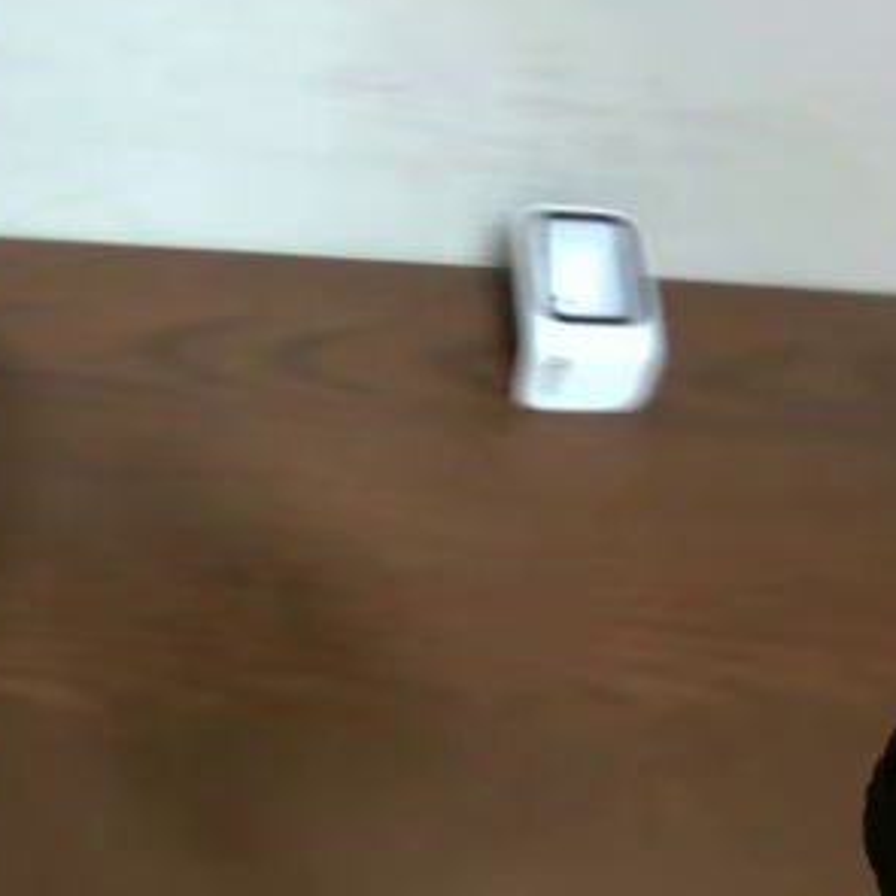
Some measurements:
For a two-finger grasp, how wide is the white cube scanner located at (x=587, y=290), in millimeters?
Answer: 95 millimeters, roughly.
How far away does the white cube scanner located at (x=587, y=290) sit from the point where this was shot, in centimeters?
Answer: It's about 63.9 centimeters away.
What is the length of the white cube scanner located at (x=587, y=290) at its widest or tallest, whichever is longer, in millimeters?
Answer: Around 136 millimeters long.
